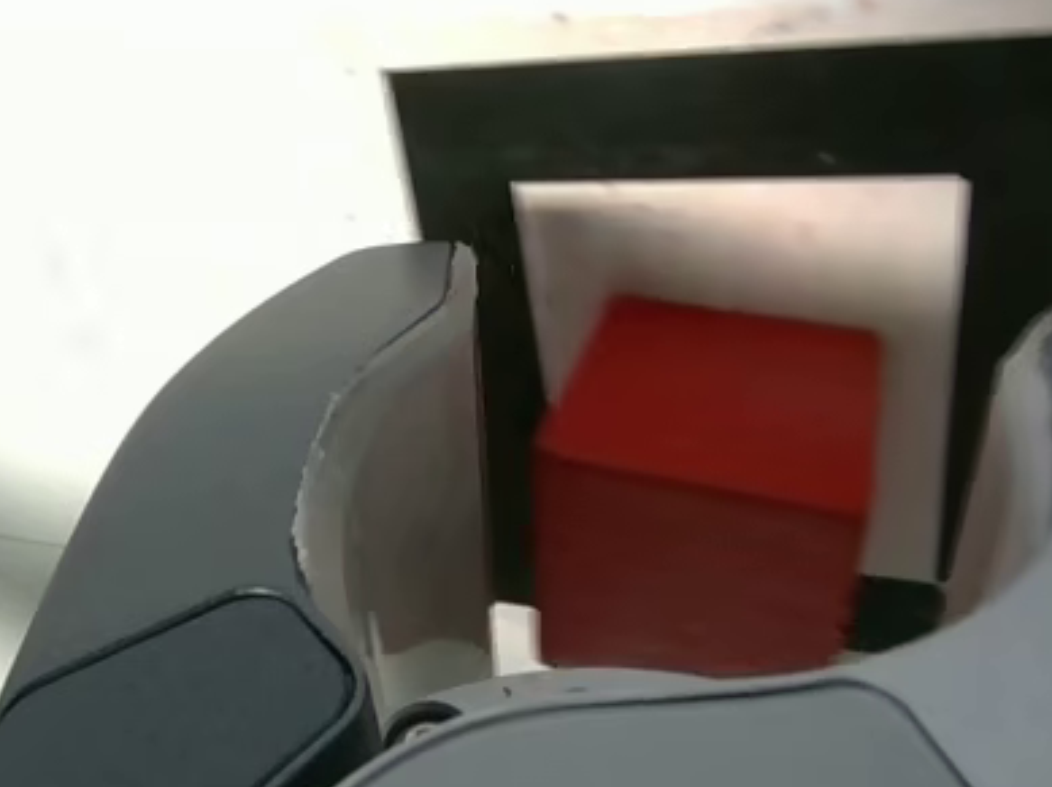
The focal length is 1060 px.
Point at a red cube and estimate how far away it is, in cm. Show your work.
Pixel: (701, 480)
Edge pixels: (533, 476), (870, 503)
Size in the image = √((870 - 533)² + (503 - 476)²) = 338 px
Physical size ≈ 4.2 cm
Distance = focal length × physical size / size in the image = 1060 × 4.2 / 338 = 13.2 cm
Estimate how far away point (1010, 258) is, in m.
0.14
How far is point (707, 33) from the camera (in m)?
0.14
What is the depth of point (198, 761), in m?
0.06
